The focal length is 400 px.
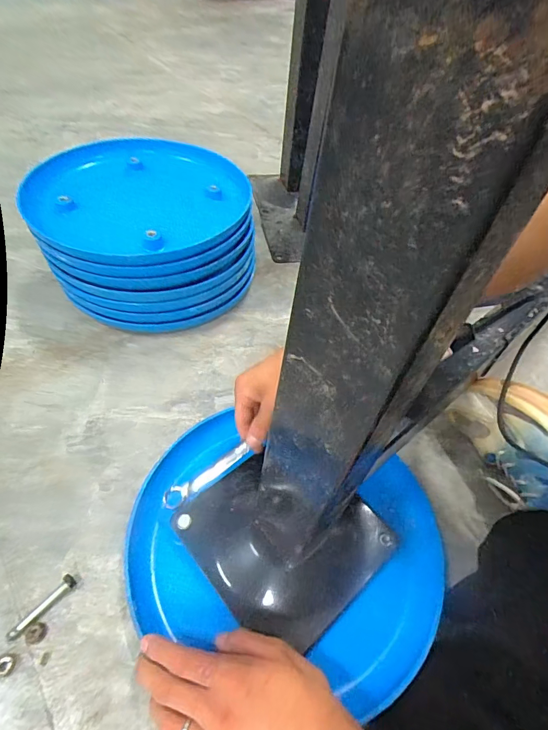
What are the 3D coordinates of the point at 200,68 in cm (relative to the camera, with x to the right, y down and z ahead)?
(-24.7, -100.0, 134.2)

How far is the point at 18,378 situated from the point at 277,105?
3.484 feet

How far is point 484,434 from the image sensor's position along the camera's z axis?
44.0 centimetres

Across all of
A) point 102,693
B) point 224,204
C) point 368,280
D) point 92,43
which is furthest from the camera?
point 92,43

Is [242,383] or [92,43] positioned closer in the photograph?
[242,383]

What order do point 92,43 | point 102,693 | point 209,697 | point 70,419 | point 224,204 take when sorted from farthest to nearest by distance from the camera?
1. point 92,43
2. point 224,204
3. point 70,419
4. point 102,693
5. point 209,697

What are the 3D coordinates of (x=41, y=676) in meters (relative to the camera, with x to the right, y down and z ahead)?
(-0.189, 0.253, 0.324)

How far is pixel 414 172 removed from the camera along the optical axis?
10.8 cm

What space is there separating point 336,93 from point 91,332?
1.717 feet

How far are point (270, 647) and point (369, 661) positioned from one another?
3.87 inches

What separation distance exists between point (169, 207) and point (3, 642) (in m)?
0.511

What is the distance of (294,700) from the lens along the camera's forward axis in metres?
0.273

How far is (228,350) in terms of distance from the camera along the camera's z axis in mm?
556

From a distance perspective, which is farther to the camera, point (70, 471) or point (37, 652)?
point (70, 471)

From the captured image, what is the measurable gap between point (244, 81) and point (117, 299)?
1.147 metres

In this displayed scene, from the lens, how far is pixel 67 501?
41.1 cm

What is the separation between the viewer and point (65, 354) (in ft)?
1.747

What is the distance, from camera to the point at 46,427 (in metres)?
0.463

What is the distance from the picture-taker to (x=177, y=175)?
0.614m

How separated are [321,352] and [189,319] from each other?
40.0 cm

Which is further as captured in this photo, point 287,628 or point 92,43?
point 92,43

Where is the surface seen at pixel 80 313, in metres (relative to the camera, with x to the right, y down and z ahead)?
(-0.281, -0.075, 0.577)

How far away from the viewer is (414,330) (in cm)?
13.1
